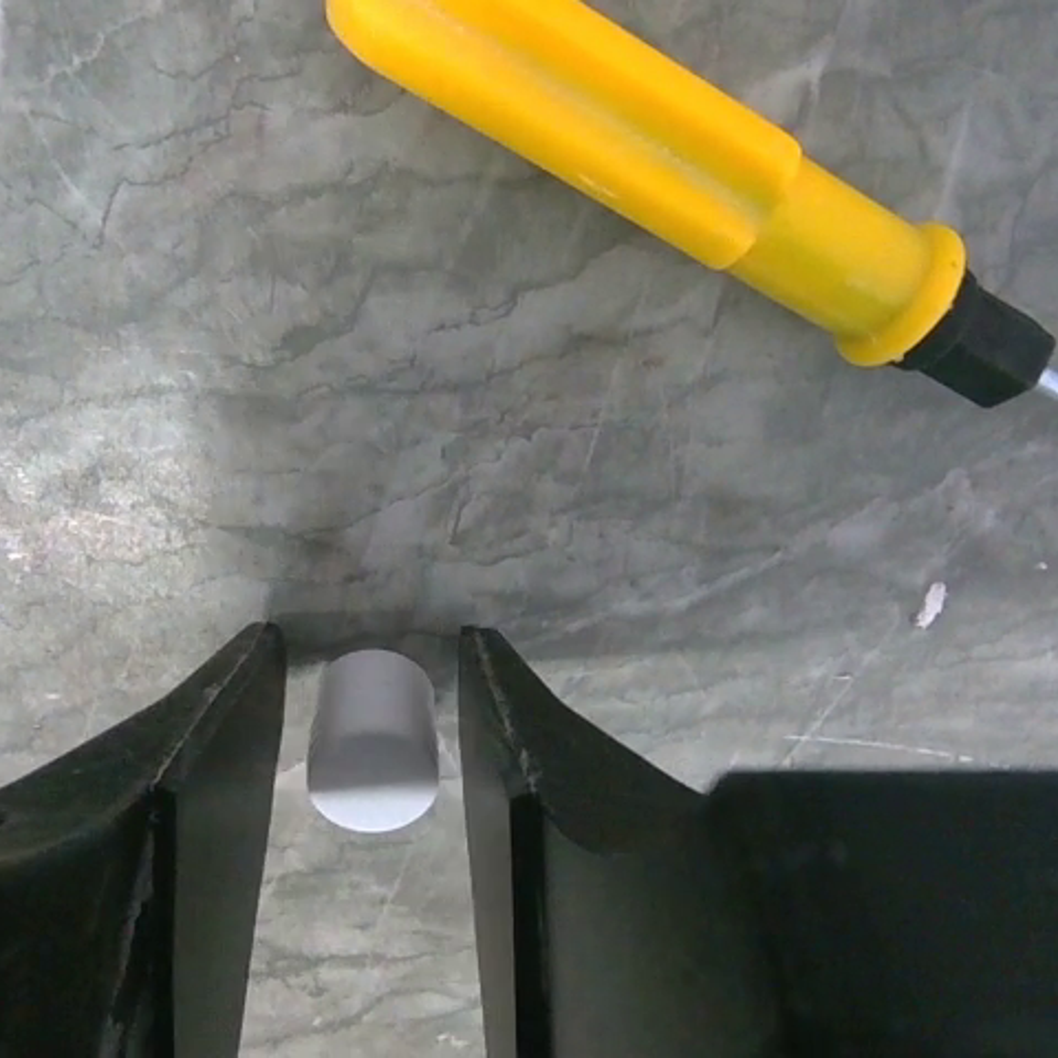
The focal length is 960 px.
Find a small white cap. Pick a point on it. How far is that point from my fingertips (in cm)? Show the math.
Where the fingertips would meet: pixel (372, 645), depth ≈ 14.9 cm
Small white cap: pixel (375, 721), depth ≈ 13.5 cm
Ahead = object depth - fingertip depth = 13.5 - 14.9 = -1.4 cm
Right of the fingertips ≈ 0.1 cm
Down from the fingertips ≈ 0.9 cm
Distance = √(ahead² + right² + down²) = √((-1.4)² + 0.1² + 0.9²) = 1.7 cm
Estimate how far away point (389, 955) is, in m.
0.184
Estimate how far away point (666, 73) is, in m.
0.106
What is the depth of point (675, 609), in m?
0.153
